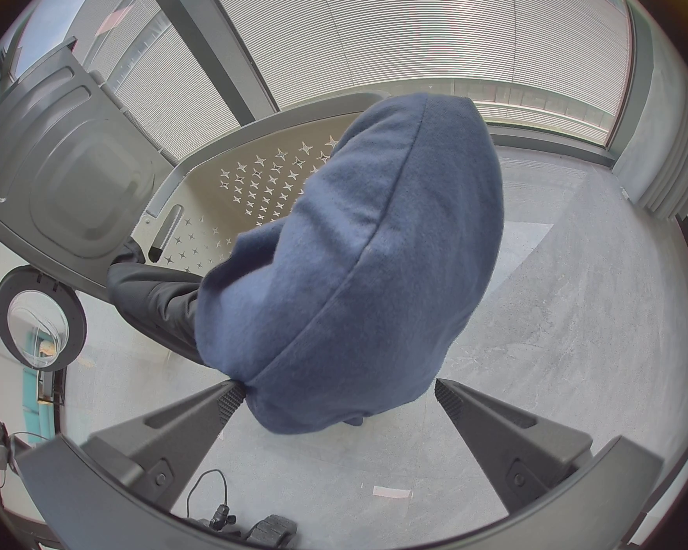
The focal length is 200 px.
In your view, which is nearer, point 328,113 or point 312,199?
point 312,199

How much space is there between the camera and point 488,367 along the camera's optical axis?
324 millimetres

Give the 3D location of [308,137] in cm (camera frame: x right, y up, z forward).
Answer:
(-4.6, 18.4, 23.7)

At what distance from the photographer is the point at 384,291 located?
0.211 ft

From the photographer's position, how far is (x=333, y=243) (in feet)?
0.207

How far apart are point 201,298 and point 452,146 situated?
0.422 ft

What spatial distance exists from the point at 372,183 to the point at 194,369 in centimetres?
70.1

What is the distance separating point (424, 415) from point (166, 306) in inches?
17.05

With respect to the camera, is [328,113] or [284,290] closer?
[284,290]

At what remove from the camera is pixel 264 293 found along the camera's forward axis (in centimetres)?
6.9

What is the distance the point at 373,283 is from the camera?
0.062m

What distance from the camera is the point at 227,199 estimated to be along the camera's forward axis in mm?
346

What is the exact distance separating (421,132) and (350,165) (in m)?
0.030

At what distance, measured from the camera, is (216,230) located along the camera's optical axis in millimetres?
363

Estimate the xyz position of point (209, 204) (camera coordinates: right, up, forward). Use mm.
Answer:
(-257, 136, 331)

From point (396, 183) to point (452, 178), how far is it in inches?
0.90

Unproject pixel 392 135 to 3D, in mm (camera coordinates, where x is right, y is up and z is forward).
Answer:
(19, 53, 67)

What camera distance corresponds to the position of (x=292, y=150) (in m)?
0.258

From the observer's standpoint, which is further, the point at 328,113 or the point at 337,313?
the point at 328,113

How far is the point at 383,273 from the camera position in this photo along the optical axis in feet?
0.204

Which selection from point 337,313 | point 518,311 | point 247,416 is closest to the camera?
point 337,313

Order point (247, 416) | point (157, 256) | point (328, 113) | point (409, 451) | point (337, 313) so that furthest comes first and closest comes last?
point (247, 416)
point (409, 451)
point (157, 256)
point (328, 113)
point (337, 313)

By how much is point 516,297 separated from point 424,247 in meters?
0.461
